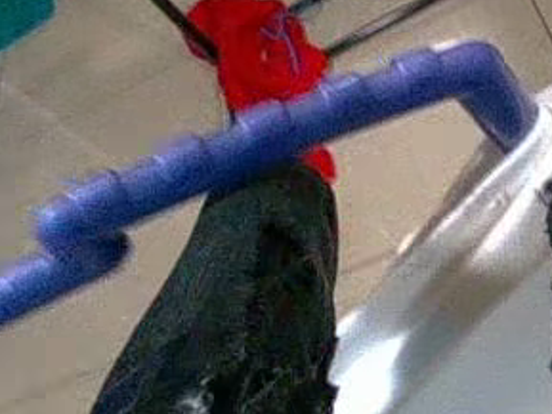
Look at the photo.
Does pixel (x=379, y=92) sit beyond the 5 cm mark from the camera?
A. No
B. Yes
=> B.
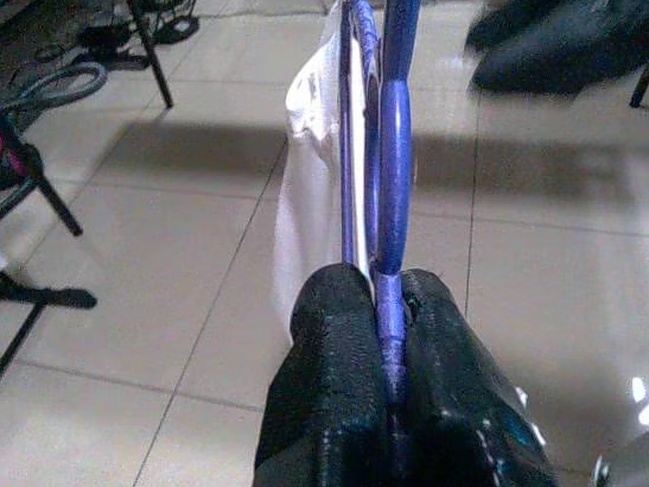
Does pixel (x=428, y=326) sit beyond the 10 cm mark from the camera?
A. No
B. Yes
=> A.
